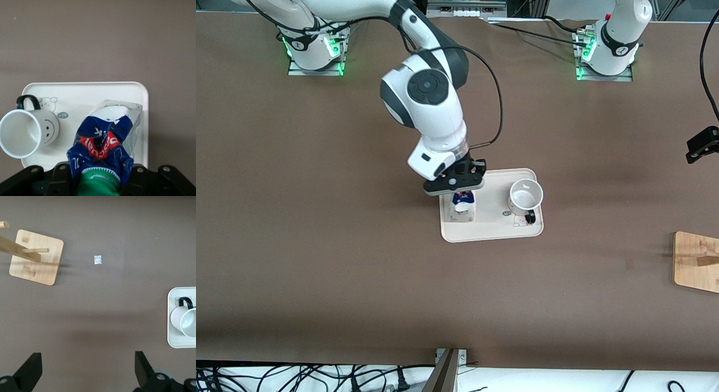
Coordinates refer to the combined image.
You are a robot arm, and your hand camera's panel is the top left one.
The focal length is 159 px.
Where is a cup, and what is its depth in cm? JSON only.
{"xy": [26, 131], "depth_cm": 38.1}
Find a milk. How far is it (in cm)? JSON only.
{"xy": [103, 143], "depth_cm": 12.0}
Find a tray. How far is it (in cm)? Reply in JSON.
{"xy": [101, 90], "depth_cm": 37.2}
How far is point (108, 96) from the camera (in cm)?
37.0
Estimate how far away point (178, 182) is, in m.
0.093
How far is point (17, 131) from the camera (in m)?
0.355
